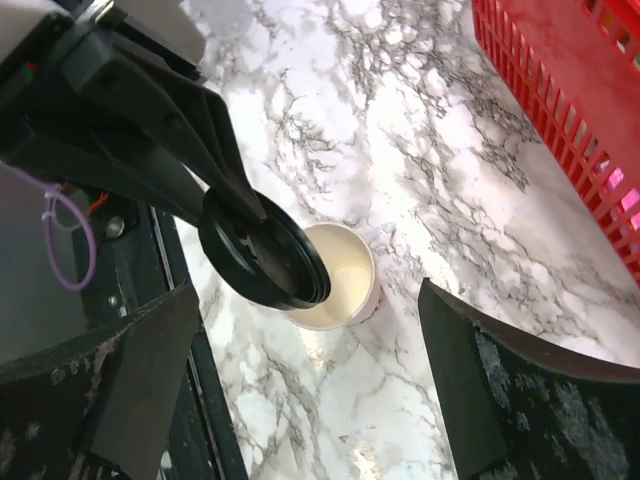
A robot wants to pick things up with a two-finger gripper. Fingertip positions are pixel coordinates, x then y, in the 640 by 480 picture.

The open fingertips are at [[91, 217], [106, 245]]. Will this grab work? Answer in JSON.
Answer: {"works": true}

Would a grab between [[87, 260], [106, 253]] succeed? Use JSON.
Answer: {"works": true}

